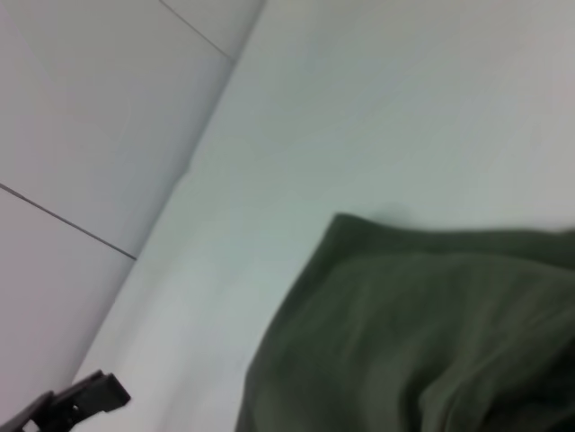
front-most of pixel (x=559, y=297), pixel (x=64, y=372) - pixel (x=559, y=297)
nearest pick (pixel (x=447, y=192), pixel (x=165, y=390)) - pixel (x=447, y=192)
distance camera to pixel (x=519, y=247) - 30.4 cm
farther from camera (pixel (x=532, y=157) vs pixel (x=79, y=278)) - pixel (x=79, y=278)
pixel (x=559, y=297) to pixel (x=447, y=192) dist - 13.5 cm
